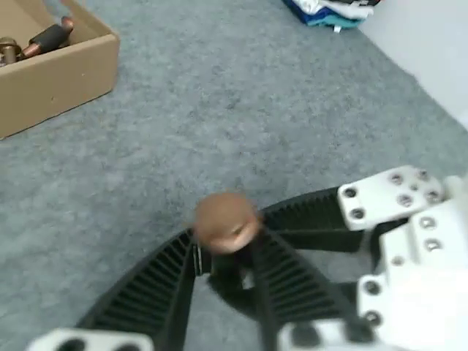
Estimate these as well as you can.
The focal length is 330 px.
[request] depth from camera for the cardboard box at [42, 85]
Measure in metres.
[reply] 0.281 m from the camera.
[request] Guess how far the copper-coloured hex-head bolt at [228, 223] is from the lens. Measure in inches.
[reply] It's roughly 4.6 in from the lens.
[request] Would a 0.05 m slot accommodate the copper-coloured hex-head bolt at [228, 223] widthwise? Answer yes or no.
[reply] yes
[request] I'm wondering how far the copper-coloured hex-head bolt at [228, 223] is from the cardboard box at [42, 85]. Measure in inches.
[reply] Around 9.7 in, point to point.
